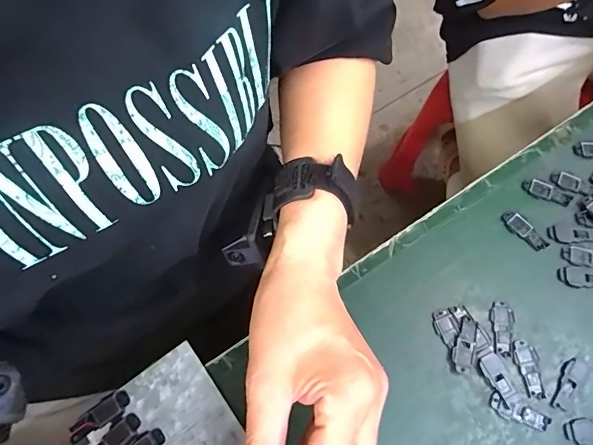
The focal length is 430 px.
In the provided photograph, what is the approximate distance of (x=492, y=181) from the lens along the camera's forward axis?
0.343m

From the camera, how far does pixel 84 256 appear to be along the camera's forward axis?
243 millimetres

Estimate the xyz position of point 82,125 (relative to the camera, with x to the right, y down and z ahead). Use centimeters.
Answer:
(-9.3, -4.2, 19.7)

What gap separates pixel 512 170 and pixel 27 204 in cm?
33.7

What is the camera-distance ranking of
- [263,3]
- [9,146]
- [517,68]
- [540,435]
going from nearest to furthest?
[9,146] < [263,3] < [540,435] < [517,68]

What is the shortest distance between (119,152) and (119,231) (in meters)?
0.051

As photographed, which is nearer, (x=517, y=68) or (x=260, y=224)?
(x=260, y=224)

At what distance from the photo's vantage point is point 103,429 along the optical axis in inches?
11.15

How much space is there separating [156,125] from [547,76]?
601 millimetres

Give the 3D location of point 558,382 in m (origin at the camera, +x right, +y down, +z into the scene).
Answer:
(0.185, 0.113, 0.282)

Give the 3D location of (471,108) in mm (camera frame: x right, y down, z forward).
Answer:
(271, -176, 641)

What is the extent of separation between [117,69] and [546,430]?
330 millimetres

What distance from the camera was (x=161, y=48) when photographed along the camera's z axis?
0.628 feet

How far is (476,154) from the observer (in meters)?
0.643

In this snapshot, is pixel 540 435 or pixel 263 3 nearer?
pixel 263 3

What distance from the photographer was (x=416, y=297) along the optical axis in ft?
1.024

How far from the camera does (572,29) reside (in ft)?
1.840

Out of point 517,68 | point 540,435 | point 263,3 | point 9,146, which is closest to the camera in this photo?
point 9,146

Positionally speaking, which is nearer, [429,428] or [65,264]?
[65,264]

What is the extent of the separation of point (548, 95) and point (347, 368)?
0.593 meters

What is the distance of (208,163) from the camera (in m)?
0.236

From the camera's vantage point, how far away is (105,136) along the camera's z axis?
20.3 centimetres

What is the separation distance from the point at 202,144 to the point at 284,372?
0.123m
